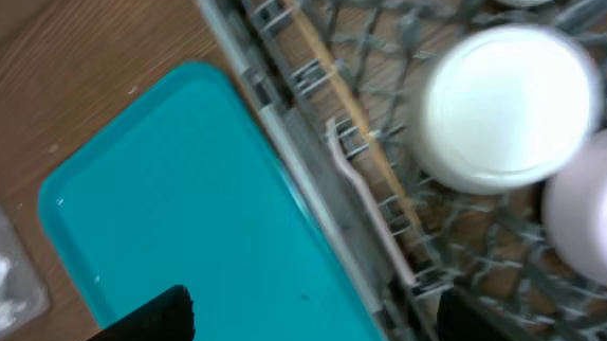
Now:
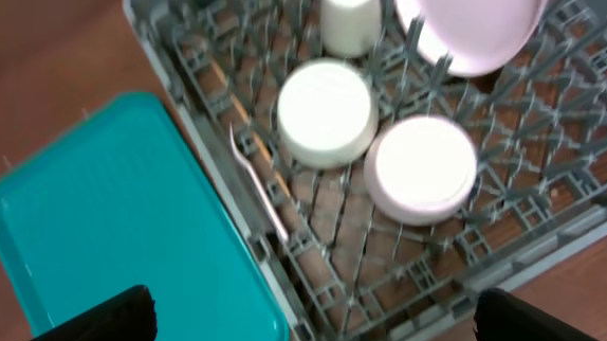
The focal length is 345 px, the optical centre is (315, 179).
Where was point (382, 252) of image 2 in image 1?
[546, 307]
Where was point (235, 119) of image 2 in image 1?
[332, 103]
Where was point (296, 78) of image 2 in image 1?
[460, 60]
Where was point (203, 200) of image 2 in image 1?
[289, 212]
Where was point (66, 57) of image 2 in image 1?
[99, 9]
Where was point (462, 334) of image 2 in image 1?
out of view
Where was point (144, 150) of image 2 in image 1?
[209, 141]
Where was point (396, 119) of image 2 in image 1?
hidden
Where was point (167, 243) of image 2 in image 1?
[246, 261]
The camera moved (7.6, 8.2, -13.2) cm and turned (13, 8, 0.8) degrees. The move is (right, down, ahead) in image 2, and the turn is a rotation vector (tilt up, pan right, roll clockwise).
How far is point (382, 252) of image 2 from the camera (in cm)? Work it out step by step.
In image 1: (546, 307)
Lens distortion: small
Corrected for the turn = (546, 307) rotated by (-13, -8, -0.8) degrees = (505, 387)
Parallax in y = 387 - 252 = 135 px
Pixels from centre = 387 - 179 = 208 px
Depth = (focal length * move down - pixels from centre * move ahead) / parallax = (345 * 8.2 - 208 * (-13.2)) / 135 = (2829 - (-2745.6)) / 135 = 5574.6 / 135 = 41.3 cm
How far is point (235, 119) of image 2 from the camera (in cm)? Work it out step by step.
In image 1: (332, 103)
Lens distortion: small
Corrected for the turn = (332, 103) rotated by (-13, -8, -0.8) degrees = (283, 183)
Parallax in y = 183 - 119 = 64 px
Pixels from centre = 183 - 179 = 4 px
Depth = (focal length * move down - pixels from centre * move ahead) / parallax = (345 * 8.2 - 4 * (-13.2)) / 64 = (2829 - (-52.8)) / 64 = 2881.8 / 64 = 45.0 cm
